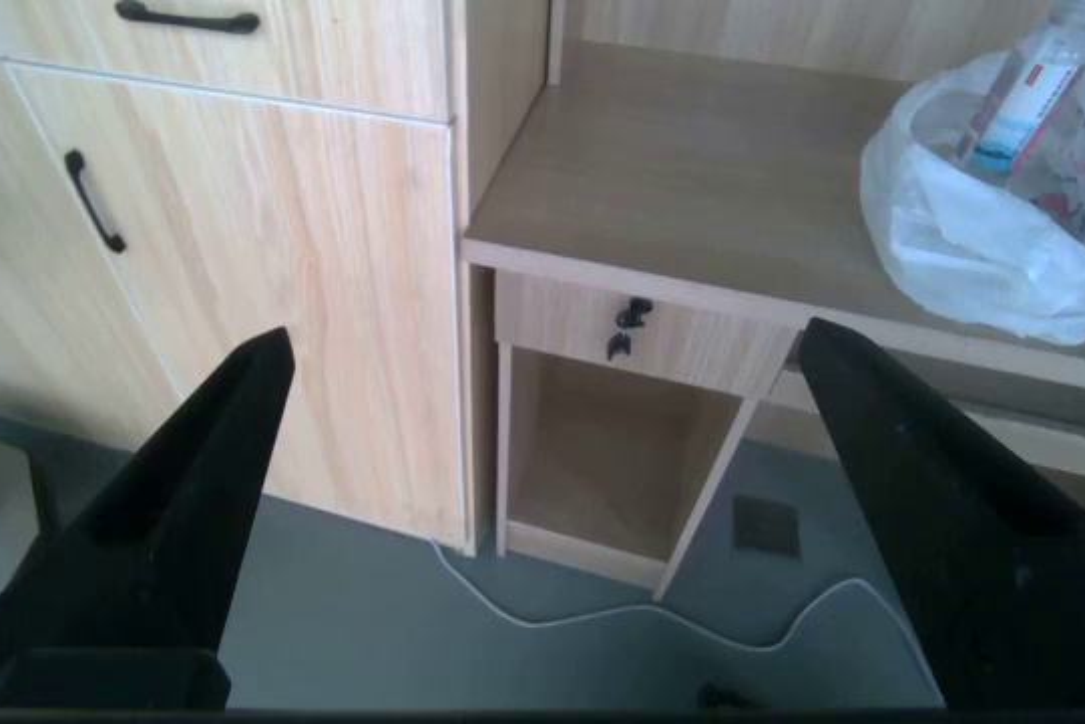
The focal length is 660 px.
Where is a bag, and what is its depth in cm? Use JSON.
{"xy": [979, 258], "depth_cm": 45.5}
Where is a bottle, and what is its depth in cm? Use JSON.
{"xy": [1047, 61], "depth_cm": 49.4}
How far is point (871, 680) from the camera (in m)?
0.896
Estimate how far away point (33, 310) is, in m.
0.813
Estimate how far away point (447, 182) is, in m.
0.523
